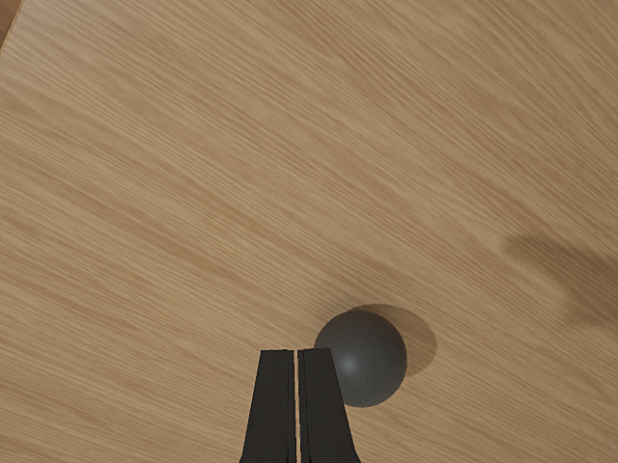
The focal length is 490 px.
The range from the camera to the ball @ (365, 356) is 26.8 centimetres.
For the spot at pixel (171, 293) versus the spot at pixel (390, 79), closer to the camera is the spot at pixel (390, 79).
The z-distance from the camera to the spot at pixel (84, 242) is 28.0 centimetres.
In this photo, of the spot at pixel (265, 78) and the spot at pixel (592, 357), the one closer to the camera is the spot at pixel (265, 78).
